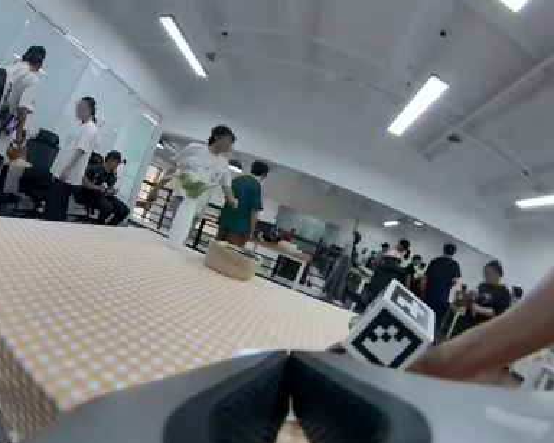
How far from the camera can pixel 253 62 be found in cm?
359.4

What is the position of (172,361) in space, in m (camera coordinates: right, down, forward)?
(-0.139, 0.181, 0.236)

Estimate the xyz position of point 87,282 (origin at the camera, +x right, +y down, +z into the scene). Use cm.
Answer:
(-35.0, 10.4, 31.8)

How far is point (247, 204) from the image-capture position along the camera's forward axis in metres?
2.476

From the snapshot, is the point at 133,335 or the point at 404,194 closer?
the point at 133,335

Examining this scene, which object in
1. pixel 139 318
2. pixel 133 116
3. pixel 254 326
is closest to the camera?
pixel 139 318

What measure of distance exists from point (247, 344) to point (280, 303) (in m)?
0.313

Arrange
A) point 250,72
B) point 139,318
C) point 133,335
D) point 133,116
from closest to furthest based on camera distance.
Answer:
point 133,335
point 139,318
point 133,116
point 250,72

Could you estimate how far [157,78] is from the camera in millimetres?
3489

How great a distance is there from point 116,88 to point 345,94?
382.4 cm

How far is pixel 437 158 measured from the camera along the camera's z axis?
3725mm

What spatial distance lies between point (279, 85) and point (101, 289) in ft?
15.399

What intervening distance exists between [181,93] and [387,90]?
409.0 cm

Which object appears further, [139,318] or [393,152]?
[393,152]

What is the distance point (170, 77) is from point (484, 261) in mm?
8111

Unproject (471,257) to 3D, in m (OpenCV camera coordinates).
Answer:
(4.709, 0.789, 4.175)

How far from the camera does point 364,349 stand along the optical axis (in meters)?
0.186

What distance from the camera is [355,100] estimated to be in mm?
3534

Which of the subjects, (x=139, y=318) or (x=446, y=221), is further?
(x=446, y=221)

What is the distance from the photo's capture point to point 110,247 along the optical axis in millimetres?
537

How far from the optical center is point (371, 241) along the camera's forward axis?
5.035 meters

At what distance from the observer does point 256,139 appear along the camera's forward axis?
409.9 cm

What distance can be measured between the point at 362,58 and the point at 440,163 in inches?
102.86
